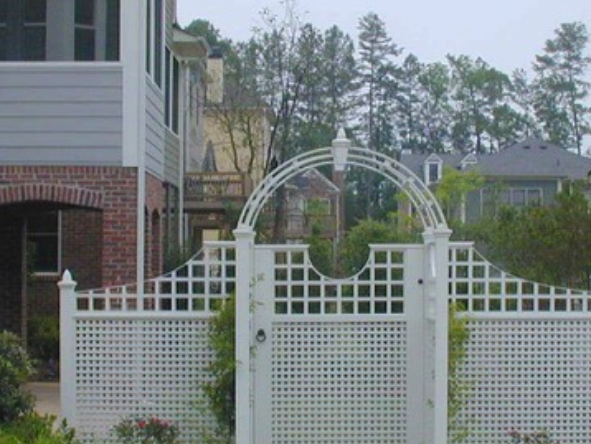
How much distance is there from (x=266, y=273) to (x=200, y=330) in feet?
2.61

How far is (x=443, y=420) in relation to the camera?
381 inches

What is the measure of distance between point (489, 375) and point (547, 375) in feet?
1.60

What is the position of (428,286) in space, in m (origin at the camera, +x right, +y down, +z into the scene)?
(1.09, 0.53, 9.97)

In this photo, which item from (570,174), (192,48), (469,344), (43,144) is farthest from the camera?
(570,174)

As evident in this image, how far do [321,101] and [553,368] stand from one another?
28.5 meters

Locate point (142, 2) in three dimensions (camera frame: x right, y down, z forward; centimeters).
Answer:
(-195, -281, 1581)

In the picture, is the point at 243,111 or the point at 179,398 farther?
the point at 243,111

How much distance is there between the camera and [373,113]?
237 ft

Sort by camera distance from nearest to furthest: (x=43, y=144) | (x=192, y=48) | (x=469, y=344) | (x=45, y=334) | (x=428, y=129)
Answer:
1. (x=469, y=344)
2. (x=43, y=144)
3. (x=45, y=334)
4. (x=192, y=48)
5. (x=428, y=129)

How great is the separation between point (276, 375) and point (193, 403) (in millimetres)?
775

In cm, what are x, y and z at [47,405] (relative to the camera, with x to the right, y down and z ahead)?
(-304, 225, 1507)

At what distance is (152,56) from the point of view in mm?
17207

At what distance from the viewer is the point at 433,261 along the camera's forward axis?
32.4 ft

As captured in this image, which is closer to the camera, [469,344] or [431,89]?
[469,344]

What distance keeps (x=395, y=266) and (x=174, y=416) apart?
7.38 feet

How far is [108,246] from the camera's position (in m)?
15.6

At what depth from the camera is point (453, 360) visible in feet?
32.9

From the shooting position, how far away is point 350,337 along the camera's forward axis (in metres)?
10.1

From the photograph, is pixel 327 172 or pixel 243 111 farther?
pixel 327 172

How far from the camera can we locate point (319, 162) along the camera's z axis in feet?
35.0

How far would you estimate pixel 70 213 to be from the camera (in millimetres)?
21445

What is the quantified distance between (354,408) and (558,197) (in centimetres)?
716
